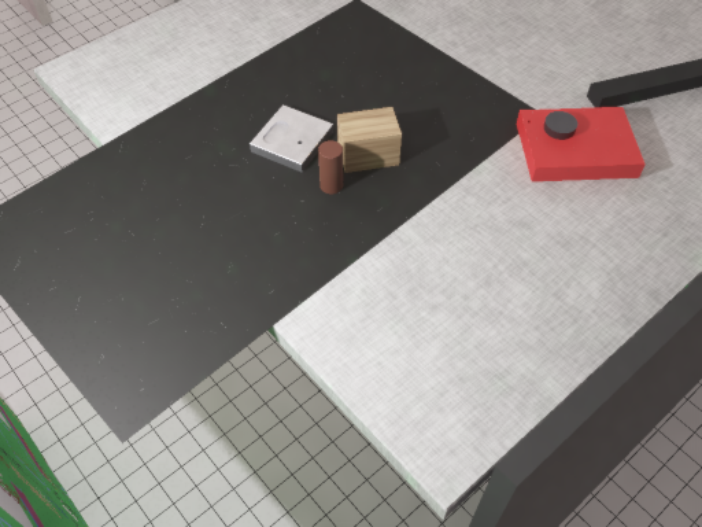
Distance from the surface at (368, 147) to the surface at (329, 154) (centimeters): 6
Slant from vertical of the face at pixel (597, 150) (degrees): 90
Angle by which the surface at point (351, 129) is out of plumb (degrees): 90
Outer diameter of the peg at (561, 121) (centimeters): 4
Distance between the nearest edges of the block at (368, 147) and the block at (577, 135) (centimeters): 17
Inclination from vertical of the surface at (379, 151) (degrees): 0
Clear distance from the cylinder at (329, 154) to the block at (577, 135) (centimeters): 24
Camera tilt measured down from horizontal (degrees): 54
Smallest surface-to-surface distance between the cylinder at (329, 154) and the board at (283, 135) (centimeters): 3
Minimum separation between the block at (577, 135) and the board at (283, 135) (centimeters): 25
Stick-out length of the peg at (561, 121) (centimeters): 1
